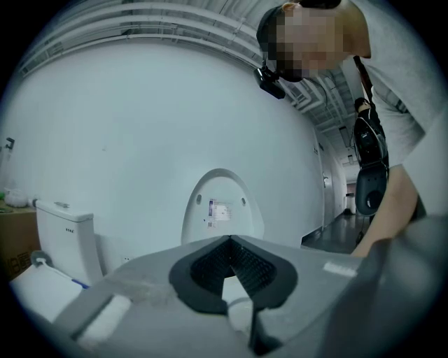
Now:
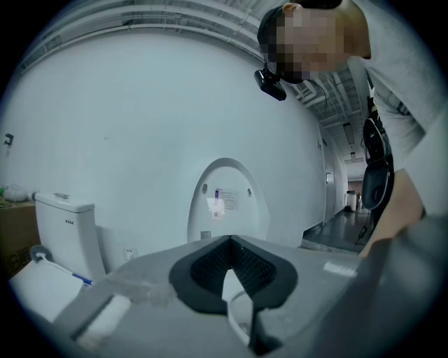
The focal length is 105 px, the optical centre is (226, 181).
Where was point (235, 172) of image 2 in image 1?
[229, 182]
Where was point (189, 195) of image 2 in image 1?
[184, 205]
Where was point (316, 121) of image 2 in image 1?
[311, 126]
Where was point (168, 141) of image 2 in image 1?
[163, 153]
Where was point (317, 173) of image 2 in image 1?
[314, 177]
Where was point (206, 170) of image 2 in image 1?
[200, 181]
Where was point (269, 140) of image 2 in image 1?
[263, 149]
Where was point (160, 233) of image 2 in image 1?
[156, 242]
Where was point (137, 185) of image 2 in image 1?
[133, 196]
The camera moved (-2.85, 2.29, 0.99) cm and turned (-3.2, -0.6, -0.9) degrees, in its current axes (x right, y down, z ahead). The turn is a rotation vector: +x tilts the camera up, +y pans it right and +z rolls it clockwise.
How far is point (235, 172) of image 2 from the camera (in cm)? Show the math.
In image 1: (229, 182)
Lens distortion: small
Without the rotation = (229, 182) rotated by (3.2, 0.6, 0.9) degrees = (230, 176)
Disparity in x = 230 - 235 = -5 px, too small to triangulate
Estimated depth ≈ 61.0 cm
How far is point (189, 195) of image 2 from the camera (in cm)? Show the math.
In image 1: (184, 205)
Lens distortion: small
Without the rotation = (184, 205) rotated by (3.2, 0.6, 0.9) degrees = (185, 198)
Disparity in x = 185 - 189 = -4 px, too small to triangulate
Estimated depth ≈ 52.0 cm
